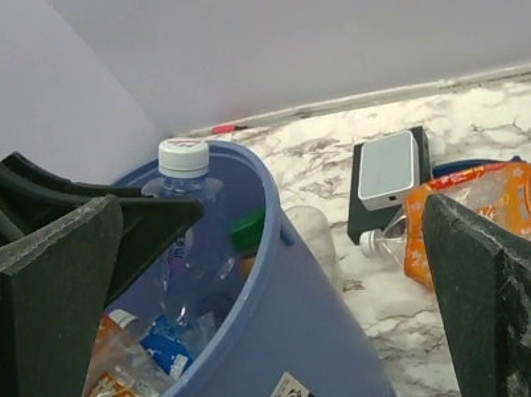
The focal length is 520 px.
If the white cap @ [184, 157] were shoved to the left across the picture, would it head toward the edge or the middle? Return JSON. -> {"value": "the edge"}
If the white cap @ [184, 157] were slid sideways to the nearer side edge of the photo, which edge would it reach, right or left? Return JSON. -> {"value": "left"}
